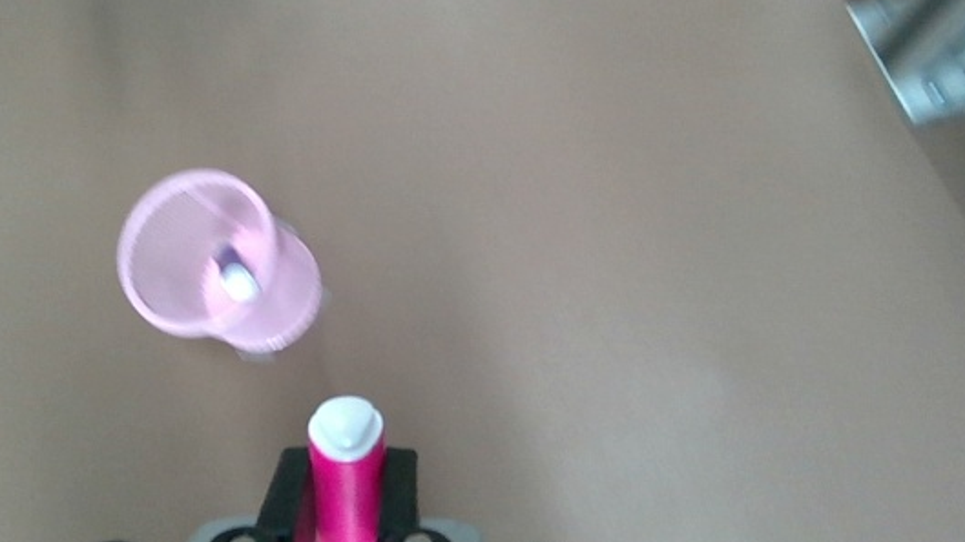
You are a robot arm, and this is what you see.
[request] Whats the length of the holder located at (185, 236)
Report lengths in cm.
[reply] 12.8 cm
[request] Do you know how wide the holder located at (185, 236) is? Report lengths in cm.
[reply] 8.2 cm
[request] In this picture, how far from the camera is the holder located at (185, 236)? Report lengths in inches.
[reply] 15.9 in
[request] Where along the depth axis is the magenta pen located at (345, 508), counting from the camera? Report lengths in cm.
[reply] 14.5 cm
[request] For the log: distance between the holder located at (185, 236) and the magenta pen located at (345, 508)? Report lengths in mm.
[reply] 288 mm
